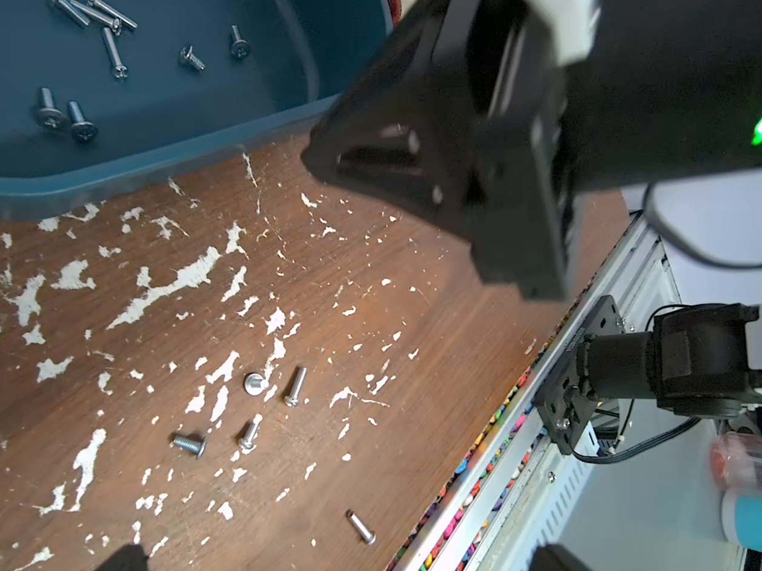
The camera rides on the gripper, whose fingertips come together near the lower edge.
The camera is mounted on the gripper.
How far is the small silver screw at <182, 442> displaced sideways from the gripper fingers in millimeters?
77mm left, roughly.
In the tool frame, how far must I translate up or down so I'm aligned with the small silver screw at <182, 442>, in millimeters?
It's 50mm down.
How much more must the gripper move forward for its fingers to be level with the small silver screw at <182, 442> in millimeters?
Approximately 99mm.
